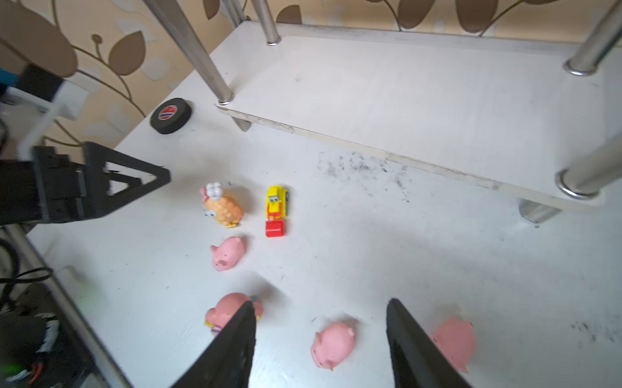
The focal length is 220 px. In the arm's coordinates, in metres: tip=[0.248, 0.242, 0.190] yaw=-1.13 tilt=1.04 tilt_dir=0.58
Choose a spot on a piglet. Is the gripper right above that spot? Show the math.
Piglet: at (331, 344)
Going straight down, the gripper lands at: (350, 328)
Offset right in the image ~ -0.020 m
Offset up in the image ~ -0.014 m
Image right, in the arm's axes = (cos(yaw), sin(yaw)) = (cos(-1.13), sin(-1.13)) = (0.427, -0.904)
Image up, in the arm's axes = (-sin(yaw), cos(yaw)) = (0.904, 0.427)
Move = offset right * image right + offset up * image up = -0.020 * (0.427, -0.904) + (-0.014) * (0.904, 0.427) = (-0.021, 0.012) m
New position = tip + move = (0.248, 0.242) + (-0.021, 0.012) = (0.227, 0.254) m
Distance to move = sqrt((-0.021)**2 + 0.012**2) = 0.024 m
Lined up (within 0.02 m)? 0.024 >= 0.02, so no
